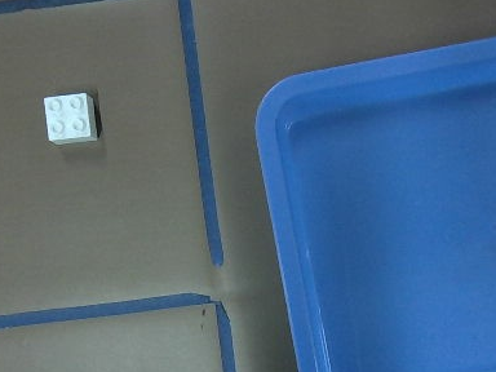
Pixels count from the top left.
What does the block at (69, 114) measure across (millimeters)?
35 mm
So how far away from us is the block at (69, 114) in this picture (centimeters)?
44.4 cm
